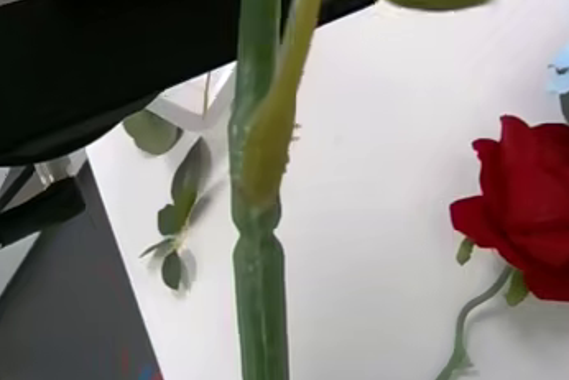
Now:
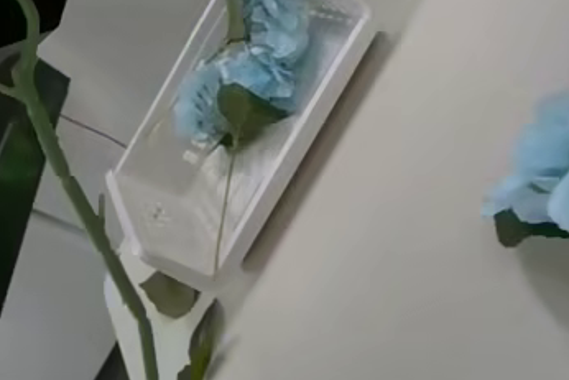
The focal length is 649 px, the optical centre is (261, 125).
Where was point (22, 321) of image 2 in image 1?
out of view
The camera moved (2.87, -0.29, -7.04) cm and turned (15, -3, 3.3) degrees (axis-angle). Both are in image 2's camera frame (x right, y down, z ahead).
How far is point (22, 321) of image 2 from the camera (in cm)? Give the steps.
In image 1: out of view, so can't triangulate
Depth by eye: about 248.4 cm
